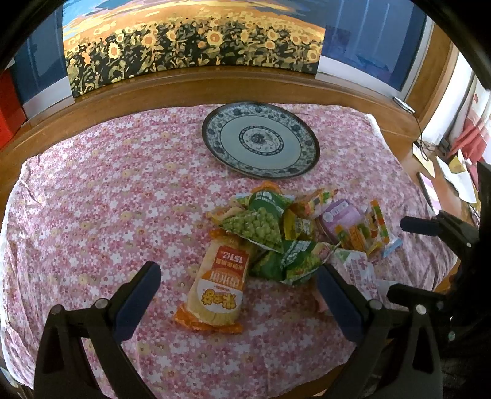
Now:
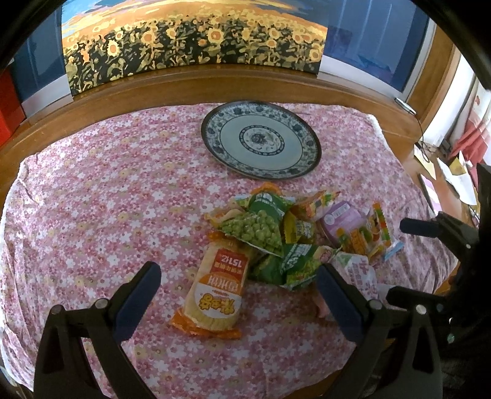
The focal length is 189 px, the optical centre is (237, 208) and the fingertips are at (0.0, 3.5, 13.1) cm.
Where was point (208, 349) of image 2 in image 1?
[211, 343]
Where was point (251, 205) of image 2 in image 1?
[251, 203]
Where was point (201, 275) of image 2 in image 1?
[203, 271]
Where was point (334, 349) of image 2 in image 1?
[334, 344]
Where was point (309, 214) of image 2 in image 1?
[307, 212]
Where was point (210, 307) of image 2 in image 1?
[212, 303]
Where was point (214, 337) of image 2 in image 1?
[216, 332]
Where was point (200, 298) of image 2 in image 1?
[202, 293]
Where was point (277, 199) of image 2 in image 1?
[277, 197]
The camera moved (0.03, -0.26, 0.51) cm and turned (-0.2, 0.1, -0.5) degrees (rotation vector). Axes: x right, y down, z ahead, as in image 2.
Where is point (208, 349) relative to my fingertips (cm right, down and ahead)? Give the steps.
Same point in image 1: (211, 343)
Lens distortion: too large to triangulate
Estimated depth ≈ 11.2 cm
Right of the camera ≈ -2.2 cm
Down from the camera ≈ 10.7 cm
Offset = (right, down, depth) - fingertips = (-2.2, 10.7, 11.2) - (0.0, 3.5, 13.1) = (-2.2, 7.2, -1.9) cm
Between the fingers? no
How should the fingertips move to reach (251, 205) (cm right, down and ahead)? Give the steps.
Same point in image 1: (251, 203)
Lens distortion: small
With the camera's turn undone = (251, 203) rotated by (0.2, -0.1, 0.5) degrees = (251, 202)
Shift in y = 202 - 205 = -3 px, too small to triangulate
Estimated depth ≈ 17.3 cm
Right of the camera = (x - centre x) × depth / focal length = (251 - 237) × 17.3 / 189 = 1.3 cm
Down from the camera = (y - centre y) × depth / focal length = (205 - 208) × 17.3 / 189 = -0.3 cm
Offset = (right, down, depth) - fingertips = (1.3, -0.3, 17.3) - (0.0, 3.5, 13.1) = (1.3, -3.8, 4.2) cm
Between the fingers? no
